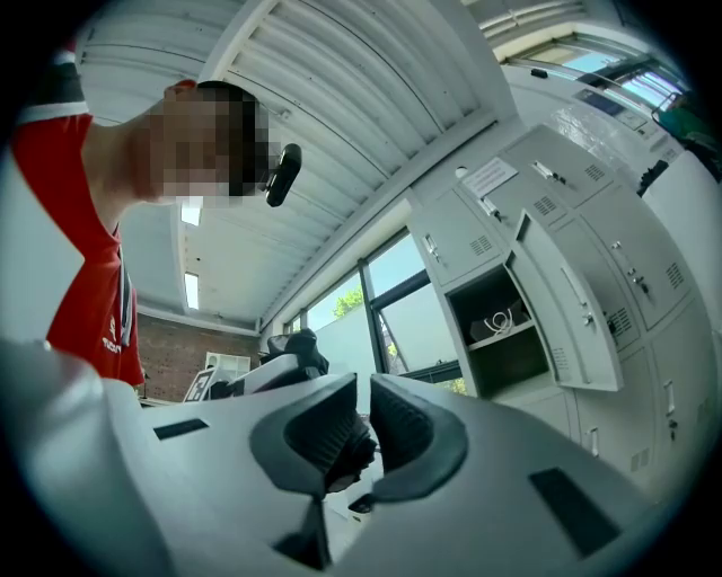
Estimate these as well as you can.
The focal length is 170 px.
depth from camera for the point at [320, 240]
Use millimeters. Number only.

2208

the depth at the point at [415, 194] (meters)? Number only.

1.446

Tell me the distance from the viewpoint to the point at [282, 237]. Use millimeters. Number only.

2018

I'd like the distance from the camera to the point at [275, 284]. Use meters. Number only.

2.869

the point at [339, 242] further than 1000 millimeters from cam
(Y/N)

Y

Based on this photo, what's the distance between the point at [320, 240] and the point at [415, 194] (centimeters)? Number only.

133.0

